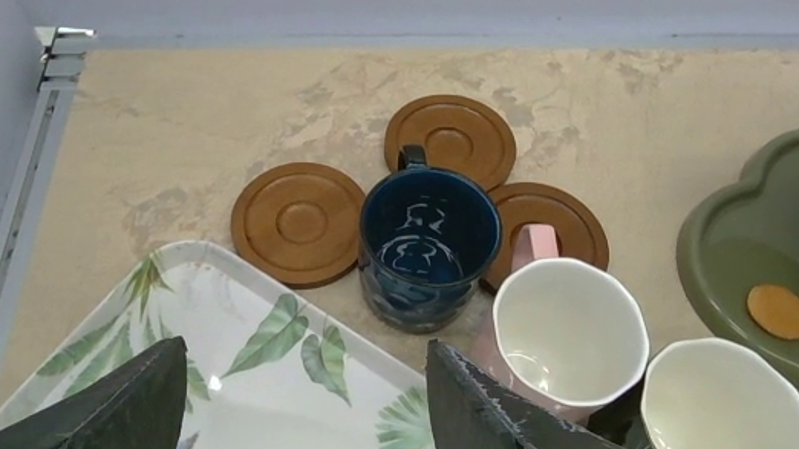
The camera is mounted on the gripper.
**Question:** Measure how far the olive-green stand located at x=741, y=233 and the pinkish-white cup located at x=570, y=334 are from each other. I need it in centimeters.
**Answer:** About 22.0cm.

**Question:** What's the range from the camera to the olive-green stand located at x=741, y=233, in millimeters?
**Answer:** Roughly 460mm.

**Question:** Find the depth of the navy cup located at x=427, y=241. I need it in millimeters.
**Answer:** The depth is 429mm.

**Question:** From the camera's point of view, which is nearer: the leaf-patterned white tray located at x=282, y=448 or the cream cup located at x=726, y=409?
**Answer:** It looks like the cream cup is nearer.

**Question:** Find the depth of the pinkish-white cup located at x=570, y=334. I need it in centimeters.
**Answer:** About 34.8cm from the camera.

